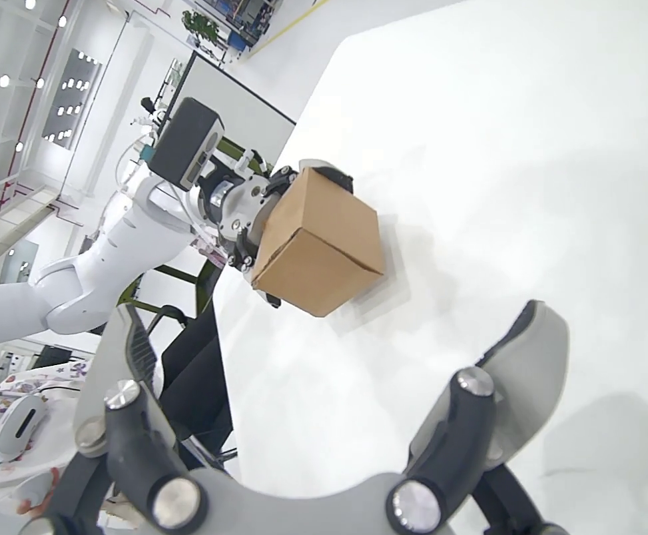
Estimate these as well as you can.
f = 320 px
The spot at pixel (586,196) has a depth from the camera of 0.19 meters.
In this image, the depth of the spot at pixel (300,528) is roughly 0.05 meters.
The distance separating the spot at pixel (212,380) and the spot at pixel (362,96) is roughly 0.64 meters.
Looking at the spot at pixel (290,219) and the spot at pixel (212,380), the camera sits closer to the spot at pixel (290,219).
